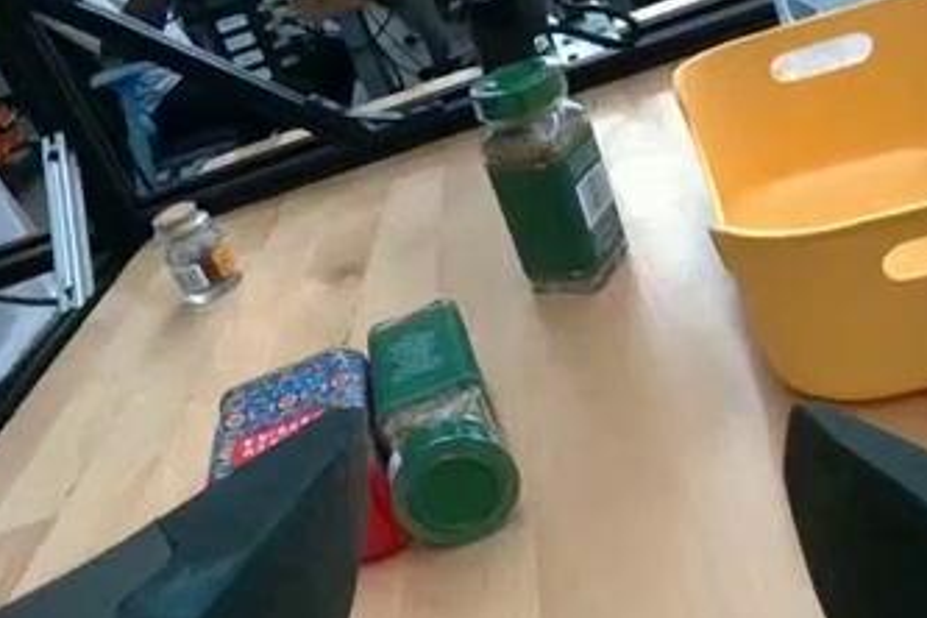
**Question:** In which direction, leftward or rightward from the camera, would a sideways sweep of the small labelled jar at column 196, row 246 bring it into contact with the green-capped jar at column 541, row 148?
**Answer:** Rightward

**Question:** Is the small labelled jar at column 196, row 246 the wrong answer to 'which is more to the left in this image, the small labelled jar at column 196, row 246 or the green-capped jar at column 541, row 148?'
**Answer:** No

